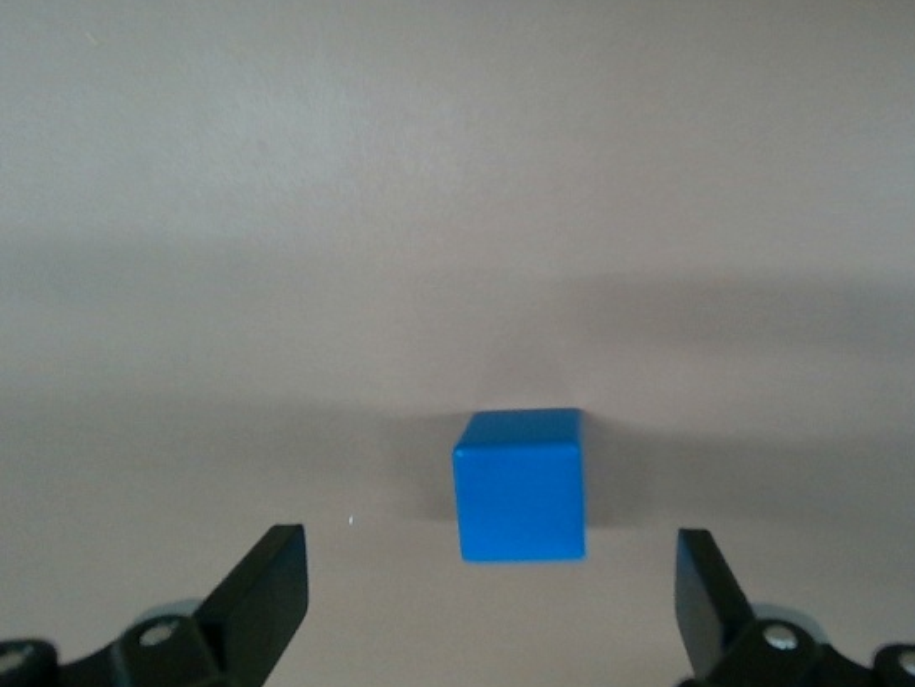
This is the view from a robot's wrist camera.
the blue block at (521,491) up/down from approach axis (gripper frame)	2.2 cm down.
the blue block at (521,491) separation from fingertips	9.3 cm.
